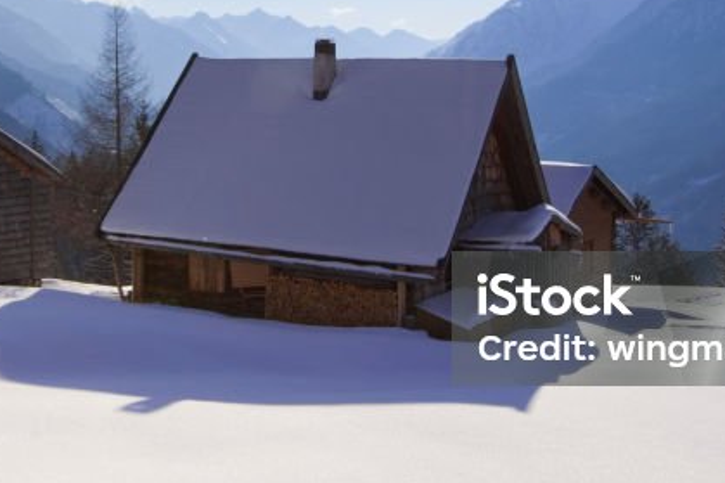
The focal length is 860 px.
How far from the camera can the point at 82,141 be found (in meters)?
44.2

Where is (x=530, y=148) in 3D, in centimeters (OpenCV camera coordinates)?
(387, -225, 2044)

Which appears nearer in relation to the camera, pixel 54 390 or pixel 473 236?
pixel 54 390

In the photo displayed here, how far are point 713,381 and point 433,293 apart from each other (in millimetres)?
6289

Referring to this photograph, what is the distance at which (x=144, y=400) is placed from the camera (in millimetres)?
9202

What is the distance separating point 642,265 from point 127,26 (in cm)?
2595

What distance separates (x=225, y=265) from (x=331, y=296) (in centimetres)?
284

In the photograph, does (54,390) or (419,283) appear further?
(419,283)

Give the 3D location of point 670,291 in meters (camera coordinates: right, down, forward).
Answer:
(9.66, 1.44, 28.84)

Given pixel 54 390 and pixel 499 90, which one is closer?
pixel 54 390

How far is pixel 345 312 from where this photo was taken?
17.8m

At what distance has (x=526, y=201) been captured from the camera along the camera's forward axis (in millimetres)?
21379

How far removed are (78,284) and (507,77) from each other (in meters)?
15.7

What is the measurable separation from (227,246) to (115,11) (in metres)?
25.0

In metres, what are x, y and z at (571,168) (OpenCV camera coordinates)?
(6.90, -2.54, 29.43)

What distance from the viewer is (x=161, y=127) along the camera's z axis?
70.2 feet

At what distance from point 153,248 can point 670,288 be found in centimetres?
1745

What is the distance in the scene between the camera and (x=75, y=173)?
143ft

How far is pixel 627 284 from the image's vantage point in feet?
94.4

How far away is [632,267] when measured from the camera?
31.8 m

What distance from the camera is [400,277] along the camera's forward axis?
1693 cm
